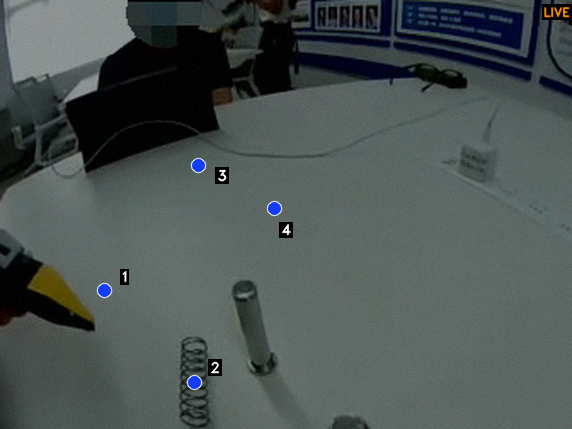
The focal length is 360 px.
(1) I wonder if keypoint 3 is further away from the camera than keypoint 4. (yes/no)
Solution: yes
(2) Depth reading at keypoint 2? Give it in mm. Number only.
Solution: 179
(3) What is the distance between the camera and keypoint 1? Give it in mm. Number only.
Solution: 257
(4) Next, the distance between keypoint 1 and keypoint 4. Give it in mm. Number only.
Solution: 167
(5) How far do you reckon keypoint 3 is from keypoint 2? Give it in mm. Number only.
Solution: 314
